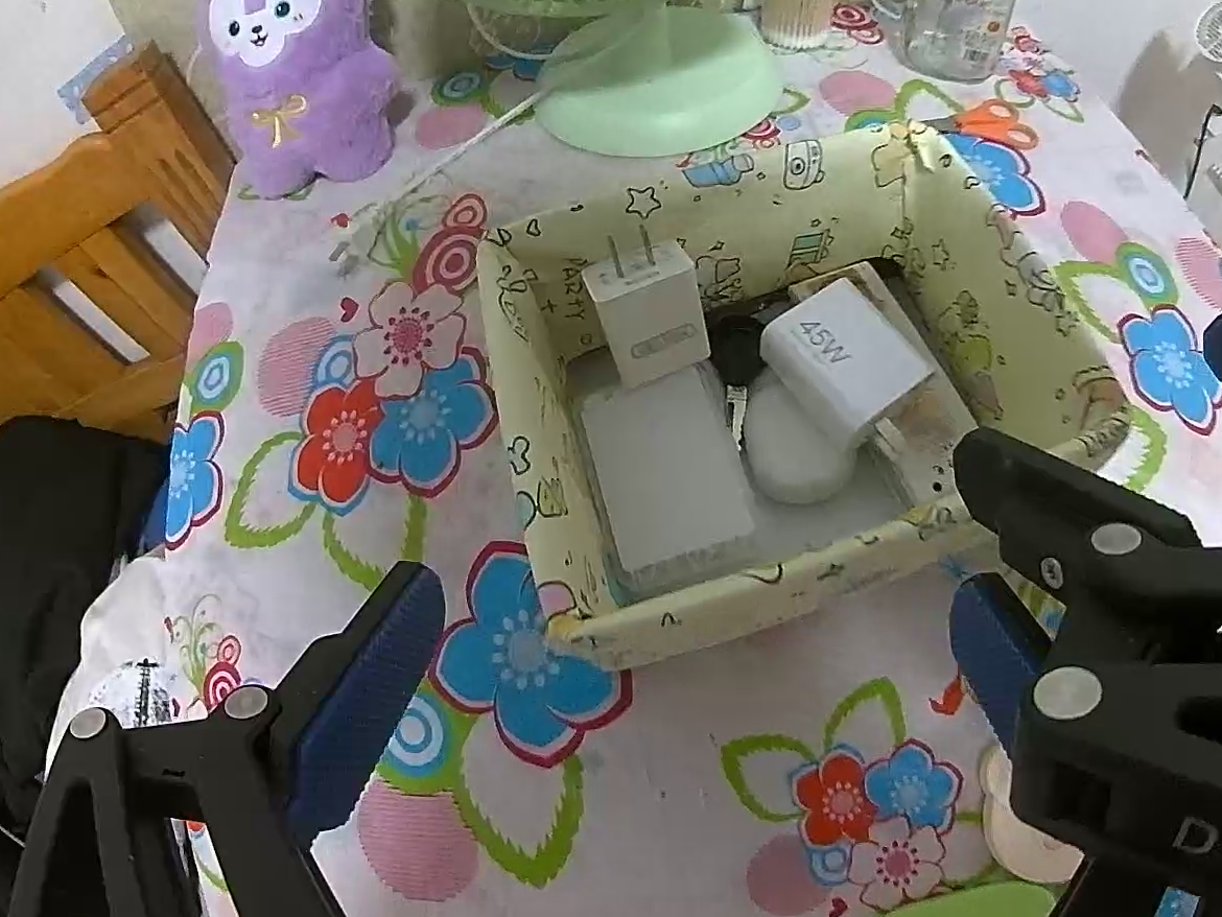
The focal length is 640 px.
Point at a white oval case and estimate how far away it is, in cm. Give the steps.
Pixel: (797, 460)
Edges: (744, 413), (839, 492)
Span in the image = √((839 − 744)² + (492 − 413)²) = 124 px
True span ≈ 5.1 cm
Distance = focal length × true span ÷ span in the image = 640 × 5.1 ÷ 124 = 26.3 cm
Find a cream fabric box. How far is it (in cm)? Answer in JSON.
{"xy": [771, 590], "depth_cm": 16.2}
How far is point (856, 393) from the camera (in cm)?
23.3
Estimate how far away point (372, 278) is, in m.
0.345
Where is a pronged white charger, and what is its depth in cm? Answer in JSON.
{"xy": [651, 319], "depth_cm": 23.9}
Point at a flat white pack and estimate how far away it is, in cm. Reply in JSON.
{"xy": [666, 465], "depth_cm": 24.2}
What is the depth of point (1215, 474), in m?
0.263
